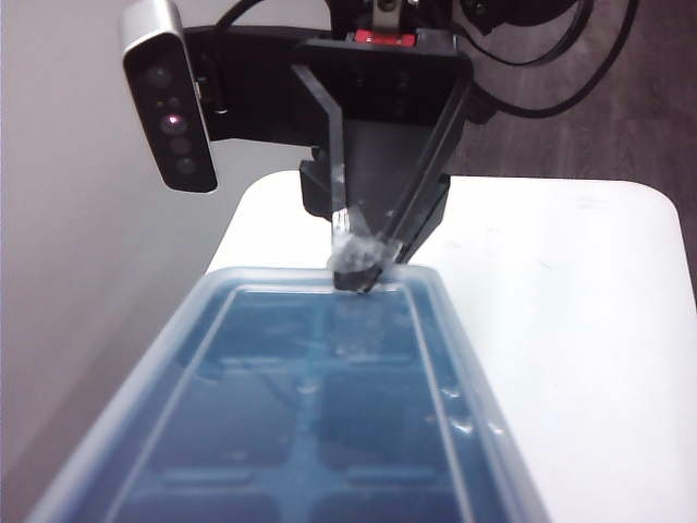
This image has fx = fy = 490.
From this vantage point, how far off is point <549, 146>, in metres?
Looks like 1.724 m.

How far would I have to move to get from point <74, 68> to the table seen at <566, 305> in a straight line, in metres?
It comes to 0.737 m.

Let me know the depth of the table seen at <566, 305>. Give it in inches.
About 16.2 in from the camera.

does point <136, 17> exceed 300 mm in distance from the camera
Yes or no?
No.

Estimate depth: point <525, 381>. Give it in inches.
It's 14.6 in away.

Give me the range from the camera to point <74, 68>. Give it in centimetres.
That's 72.4 cm.

